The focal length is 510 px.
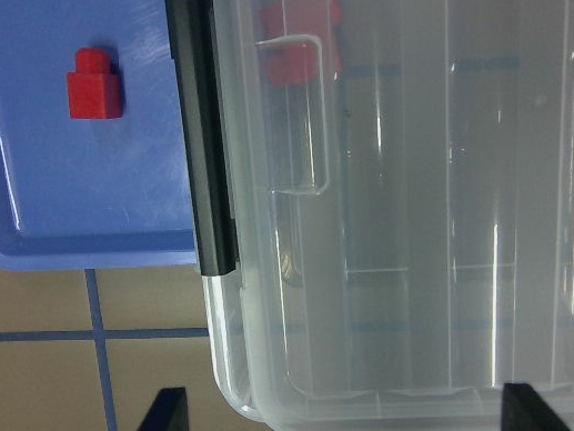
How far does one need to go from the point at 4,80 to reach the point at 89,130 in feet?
0.274

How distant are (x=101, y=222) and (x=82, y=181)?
0.041m

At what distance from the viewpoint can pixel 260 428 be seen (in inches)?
20.67

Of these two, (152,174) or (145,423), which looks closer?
(145,423)

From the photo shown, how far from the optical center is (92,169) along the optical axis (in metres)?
0.471

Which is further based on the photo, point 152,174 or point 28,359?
point 28,359

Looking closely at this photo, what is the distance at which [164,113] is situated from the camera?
1.493ft

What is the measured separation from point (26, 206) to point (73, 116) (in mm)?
112

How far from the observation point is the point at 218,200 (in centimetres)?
29.0

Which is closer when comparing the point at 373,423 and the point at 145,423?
the point at 145,423

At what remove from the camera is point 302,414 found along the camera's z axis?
12.44 inches

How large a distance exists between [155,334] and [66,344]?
0.301 ft

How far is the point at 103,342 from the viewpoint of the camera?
51.3 cm

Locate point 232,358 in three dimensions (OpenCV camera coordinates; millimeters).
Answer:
(-34, 89, 322)

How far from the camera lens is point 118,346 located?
0.513 meters

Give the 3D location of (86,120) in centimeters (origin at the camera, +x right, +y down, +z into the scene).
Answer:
(-17.8, -8.4, 46.1)

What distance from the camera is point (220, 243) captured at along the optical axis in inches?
11.61

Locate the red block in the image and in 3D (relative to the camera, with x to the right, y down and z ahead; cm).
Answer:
(93, 83), at (-15.7, -10.7, 42.4)
